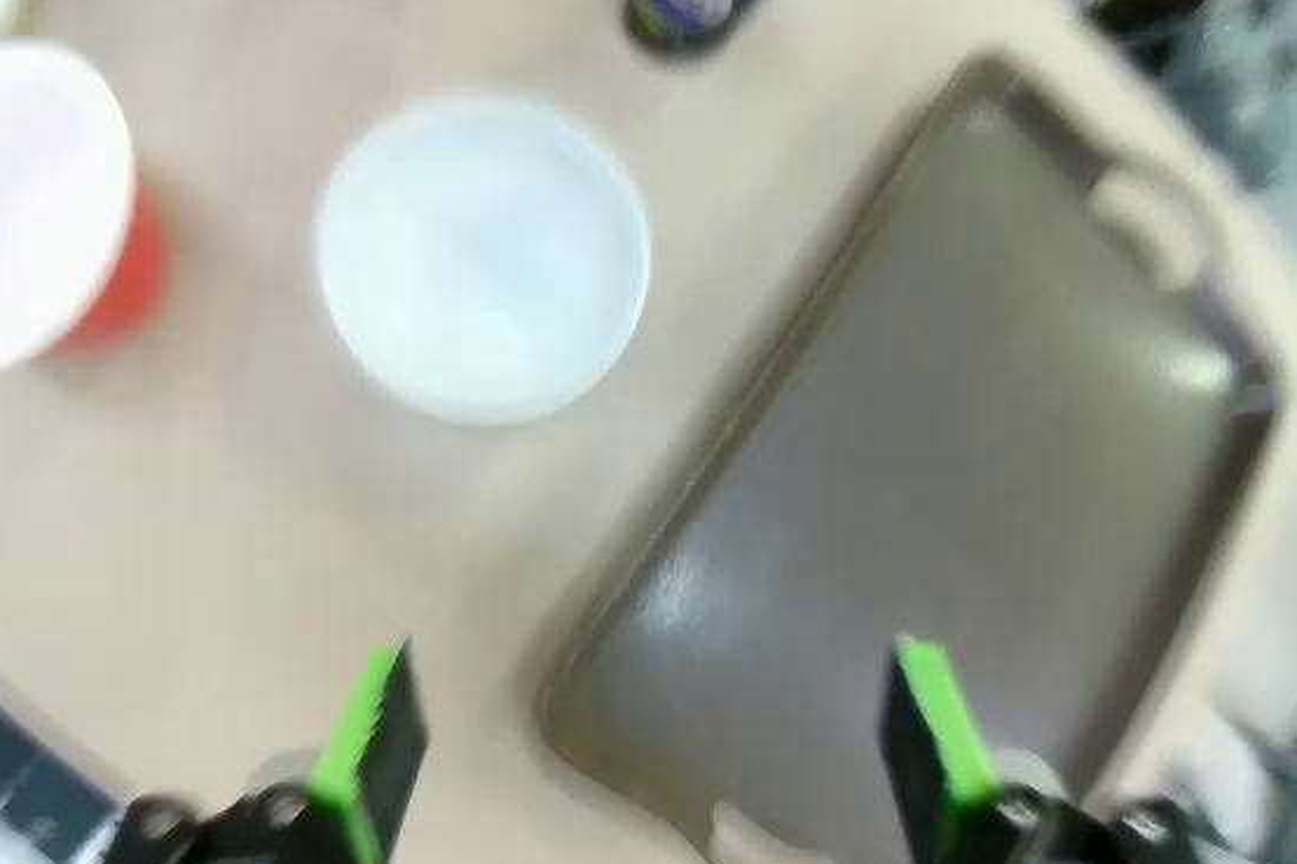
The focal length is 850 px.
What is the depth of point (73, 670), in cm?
29.1
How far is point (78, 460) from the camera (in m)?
0.293
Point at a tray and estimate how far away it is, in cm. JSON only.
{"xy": [984, 457], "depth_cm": 37.8}
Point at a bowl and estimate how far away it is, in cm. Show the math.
Position in the image: (481, 256)
Endpoints: (314, 261), (649, 261)
Size in pixels = 649 - 314 = 335 px
Physical size ≈ 13.4 cm
Distance from the camera = focal length * physical size / size in pixels = 850 * 13.4 / 335 = 34.0 cm
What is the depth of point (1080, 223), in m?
0.395
